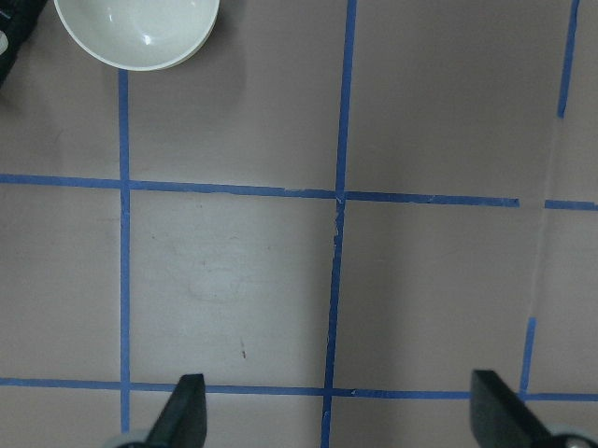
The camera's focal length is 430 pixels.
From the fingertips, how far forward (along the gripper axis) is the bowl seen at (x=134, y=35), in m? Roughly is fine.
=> Only counting the approach direction, the bowl seen at (x=134, y=35) is forward of the fingertip plane by 0.32 m.
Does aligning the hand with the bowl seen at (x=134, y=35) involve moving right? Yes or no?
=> No.
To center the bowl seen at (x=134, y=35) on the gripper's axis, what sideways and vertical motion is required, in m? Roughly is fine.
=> In gripper coordinates, pointing the fingers straight at the bowl seen at (x=134, y=35) calls for a shift of 0.19 m to the left and 0.22 m up.
